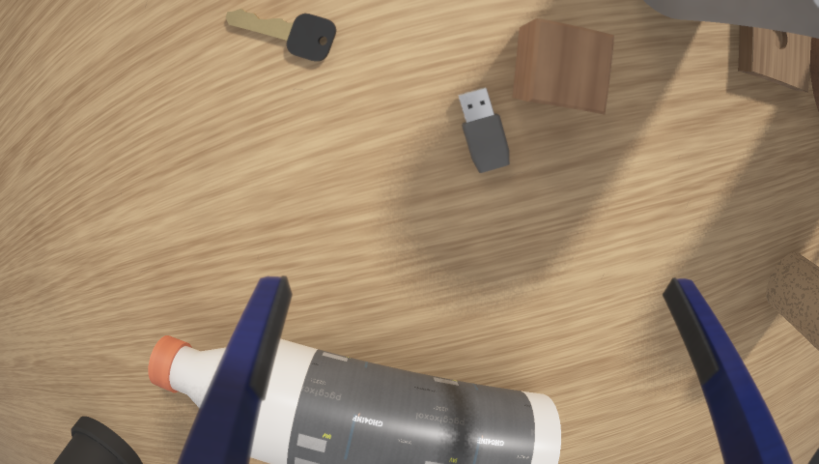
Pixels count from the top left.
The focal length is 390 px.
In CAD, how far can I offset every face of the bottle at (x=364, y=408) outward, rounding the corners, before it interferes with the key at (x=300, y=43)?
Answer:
0.133 meters
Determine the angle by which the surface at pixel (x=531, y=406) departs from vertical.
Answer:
4°
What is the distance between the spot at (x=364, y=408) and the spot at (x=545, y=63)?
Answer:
0.158 meters
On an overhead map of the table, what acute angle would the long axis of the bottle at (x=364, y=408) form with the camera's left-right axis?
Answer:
14°
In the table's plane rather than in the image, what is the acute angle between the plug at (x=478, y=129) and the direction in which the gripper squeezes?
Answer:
71°
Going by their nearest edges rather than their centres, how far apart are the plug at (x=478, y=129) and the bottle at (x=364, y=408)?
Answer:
0.103 meters
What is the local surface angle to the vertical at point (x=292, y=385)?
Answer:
23°
